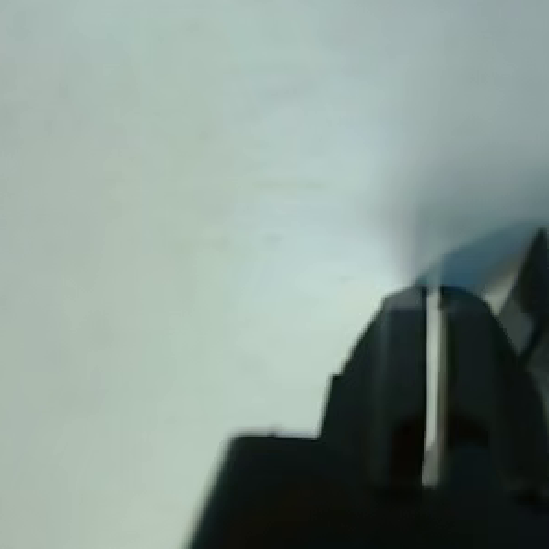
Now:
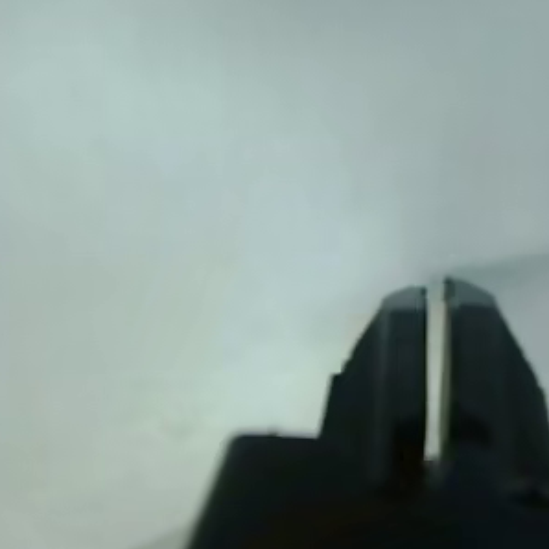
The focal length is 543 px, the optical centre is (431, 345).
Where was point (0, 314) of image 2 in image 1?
[358, 262]
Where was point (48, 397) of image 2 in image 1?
hidden
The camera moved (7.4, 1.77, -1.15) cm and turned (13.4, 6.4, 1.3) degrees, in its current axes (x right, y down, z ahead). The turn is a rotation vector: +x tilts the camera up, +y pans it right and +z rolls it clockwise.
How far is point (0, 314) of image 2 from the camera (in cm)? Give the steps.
Same point in image 1: (358, 262)
Lens distortion: small
Without the rotation = (358, 262) rotated by (-13.4, -6.4, -1.3) degrees = (295, 392)
Shift in x = 295 - 0 = 295 px
Pixels from centre = 295 - 431 = -136 px
Depth = (focal length * move right - pixels from centre * move ahead) / shift = (543 * 7.4 - (-136) * (-1.15)) / 295 = (4018.2 - 156.4) / 295 = 3861.8 / 295 = 13.1 cm
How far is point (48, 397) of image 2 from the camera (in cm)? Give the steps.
Same point in image 1: hidden, so can't triangulate
Depth by eye ~ 14.0 cm
